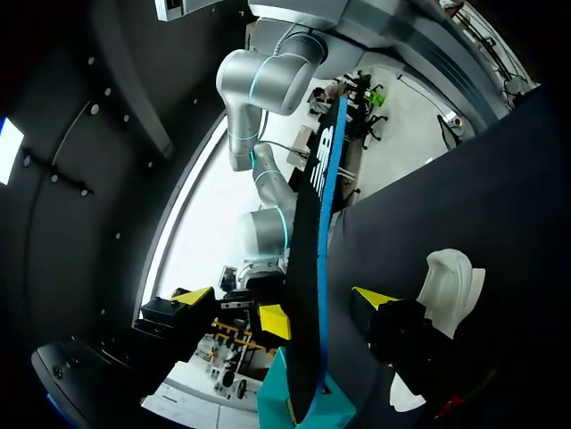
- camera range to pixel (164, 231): 2511 millimetres.
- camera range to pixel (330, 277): 764 millimetres.
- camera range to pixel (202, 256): 2868 millimetres.
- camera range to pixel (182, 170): 2719 millimetres.
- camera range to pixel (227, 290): 2525 millimetres.
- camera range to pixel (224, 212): 3068 millimetres.
